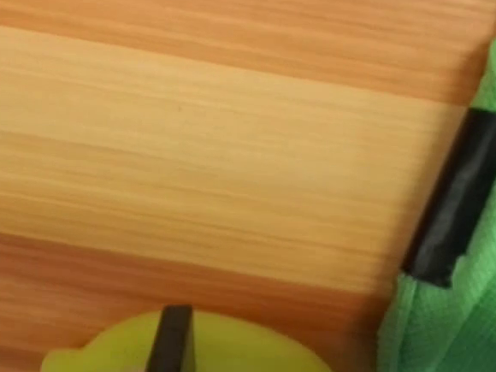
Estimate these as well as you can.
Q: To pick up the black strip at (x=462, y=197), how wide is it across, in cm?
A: Approx. 1.5 cm
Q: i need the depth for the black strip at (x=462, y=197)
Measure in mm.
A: Approx. 180 mm
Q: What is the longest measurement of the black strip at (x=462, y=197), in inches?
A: Approx. 2.1 in
